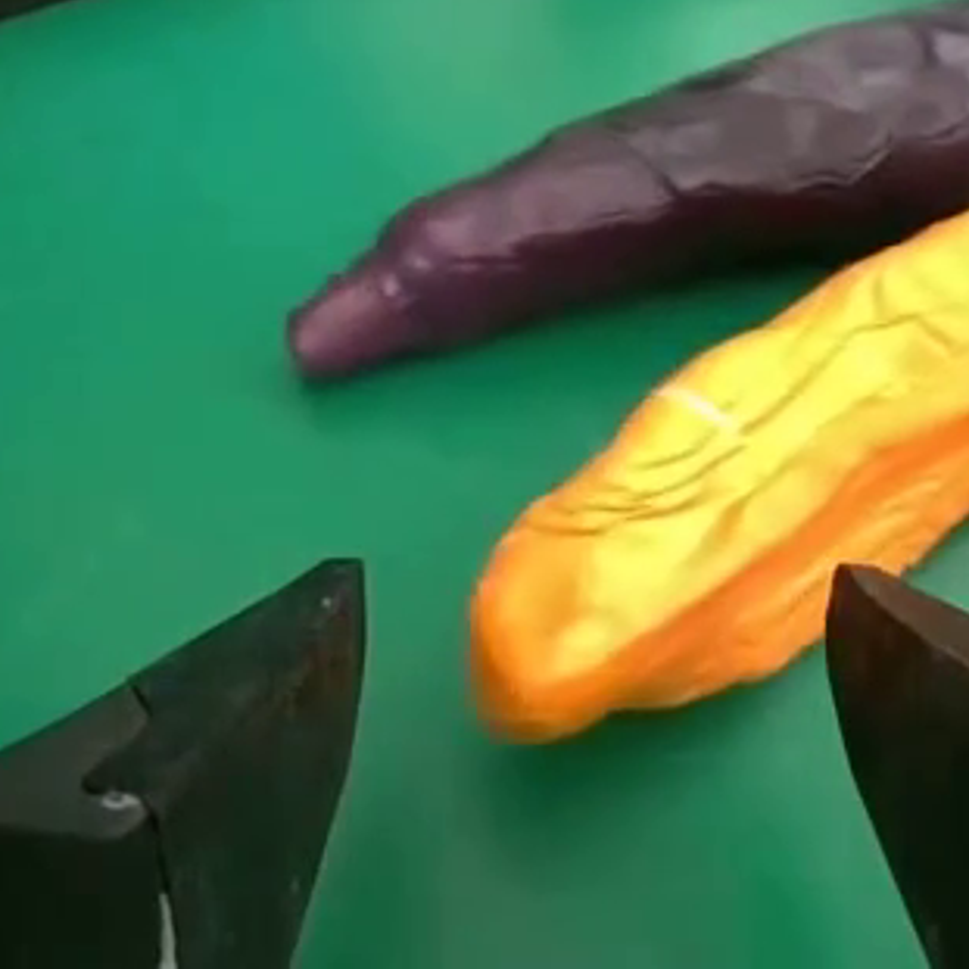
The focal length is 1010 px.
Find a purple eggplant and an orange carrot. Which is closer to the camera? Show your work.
Purple eggplant: pixel (752, 144), depth ≈ 15.9 cm
Orange carrot: pixel (845, 456), depth ≈ 12.3 cm
Depths: 12.3 < 15.9
Answer: orange carrot
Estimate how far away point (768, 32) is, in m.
0.244
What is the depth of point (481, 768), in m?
0.128
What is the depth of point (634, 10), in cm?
25.2
